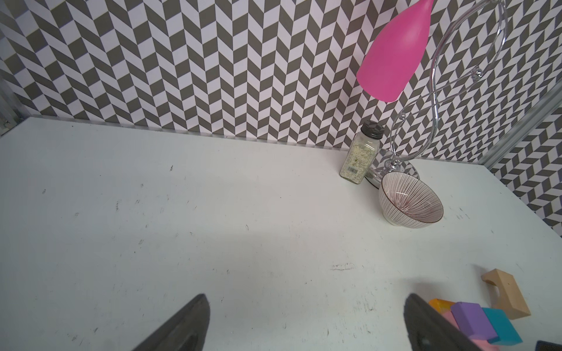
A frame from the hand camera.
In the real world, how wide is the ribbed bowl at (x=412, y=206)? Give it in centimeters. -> Somewhere near 11.8 cm.
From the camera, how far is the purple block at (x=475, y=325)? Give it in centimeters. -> Maybe 20.3 cm.
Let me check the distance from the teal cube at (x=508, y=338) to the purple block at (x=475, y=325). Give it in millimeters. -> Roughly 39 mm.
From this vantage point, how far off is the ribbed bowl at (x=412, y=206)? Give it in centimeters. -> 39.1 cm.
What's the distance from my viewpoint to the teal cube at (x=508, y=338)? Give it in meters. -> The camera is 0.203 m from the teal cube at (x=508, y=338).
